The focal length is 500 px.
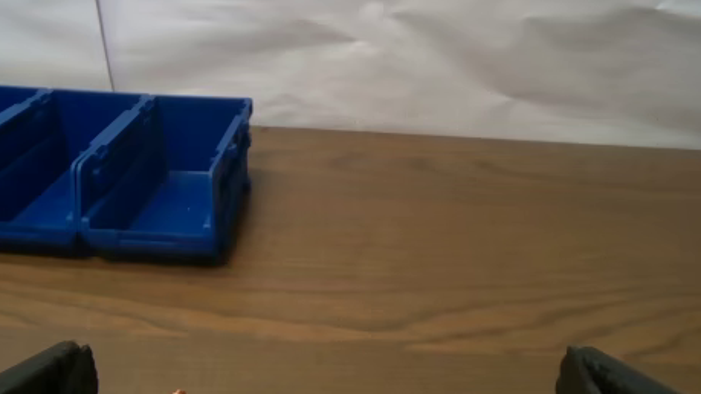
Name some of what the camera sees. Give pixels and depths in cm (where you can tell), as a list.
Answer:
- blue three-compartment tray [176,220]
- white cloth wall [458,20]: 55.3 cm

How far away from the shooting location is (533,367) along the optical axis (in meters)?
0.320

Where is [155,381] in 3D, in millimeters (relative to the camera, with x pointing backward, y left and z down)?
(-287, 114, 107)

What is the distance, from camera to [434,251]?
0.418 meters

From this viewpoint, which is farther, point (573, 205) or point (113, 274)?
point (573, 205)

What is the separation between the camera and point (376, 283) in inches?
14.89

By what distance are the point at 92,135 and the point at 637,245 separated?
1.690 feet

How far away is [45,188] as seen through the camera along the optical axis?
451 millimetres

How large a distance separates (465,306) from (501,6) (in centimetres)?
34.7

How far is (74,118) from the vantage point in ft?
1.534

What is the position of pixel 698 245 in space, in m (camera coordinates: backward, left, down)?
(-0.455, -0.310, 0.043)

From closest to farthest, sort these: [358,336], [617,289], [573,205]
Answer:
[358,336], [617,289], [573,205]

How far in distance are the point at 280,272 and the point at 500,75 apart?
0.367 meters

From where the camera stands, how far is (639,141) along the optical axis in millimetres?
636

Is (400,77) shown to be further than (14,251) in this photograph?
Yes

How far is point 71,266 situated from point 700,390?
43.3 centimetres

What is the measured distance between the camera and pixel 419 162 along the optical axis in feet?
1.831

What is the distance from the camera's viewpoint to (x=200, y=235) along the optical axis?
1.161 feet
